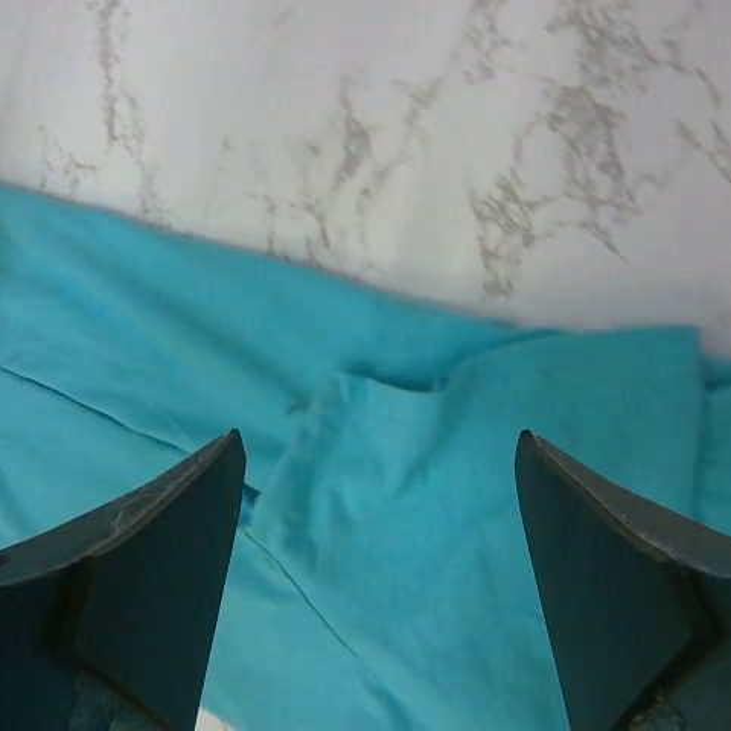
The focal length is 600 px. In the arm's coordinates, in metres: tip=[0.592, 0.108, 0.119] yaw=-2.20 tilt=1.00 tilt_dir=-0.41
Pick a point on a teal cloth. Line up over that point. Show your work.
Teal cloth: pixel (81, 343)
Where the gripper would land: (451, 442)
Error right in the picture: about -0.206 m
Error up in the picture: about 0.052 m
Picture right, in the arm's axes = (cos(yaw), sin(yaw)) = (cos(-2.20), sin(-2.20)) = (-0.589, -0.808)
Picture up, in the arm's axes = (-sin(yaw), cos(yaw)) = (0.808, -0.589)
Move = error right * picture right + error up * picture up = -0.206 * (-0.589, -0.808) + 0.052 * (0.808, -0.589) = (0.163, 0.136) m
Target = tip + move = (0.592, 0.108) + (0.163, 0.136) = (0.755, 0.244) m
Distance to move = sqrt(0.163^2 + 0.136^2) = 0.212 m
Lined up before moving (within 0.02 m)? 0.212 >= 0.02, so no
